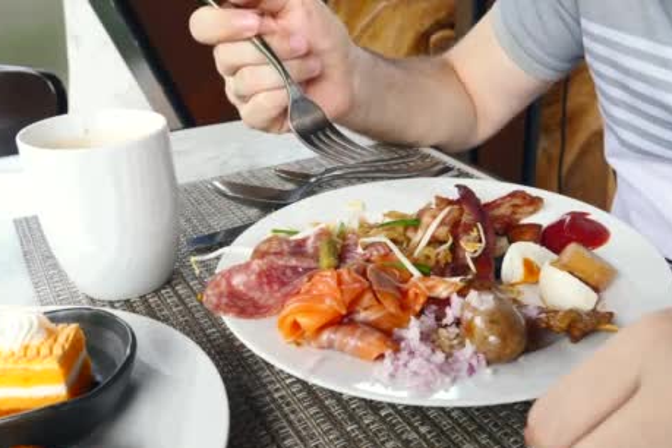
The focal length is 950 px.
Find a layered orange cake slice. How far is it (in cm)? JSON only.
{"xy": [30, 366], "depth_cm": 43.2}
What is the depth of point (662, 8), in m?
0.68
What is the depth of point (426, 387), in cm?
45.1
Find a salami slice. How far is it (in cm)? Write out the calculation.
Location: (265, 277)
Opposite edges: (211, 311), (331, 236)
Span in pixels = √((331 - 211)² + (311 - 236)²) = 142 px
Actual span ≈ 8.0 cm
Distance from the camera = focal length · actual span / span in pixels = 950 · 8.0 / 142 = 53.5 cm
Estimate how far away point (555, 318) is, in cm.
49.4
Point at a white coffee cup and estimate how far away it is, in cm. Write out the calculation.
Location: (106, 198)
Opposite edges: (76, 114), (138, 295)
Span in pixels = √((138 - 76)² + (295 - 114)²) = 191 px
Actual span ≈ 10.9 cm
Distance from the camera = focal length · actual span / span in pixels = 950 · 10.9 / 191 = 54.2 cm
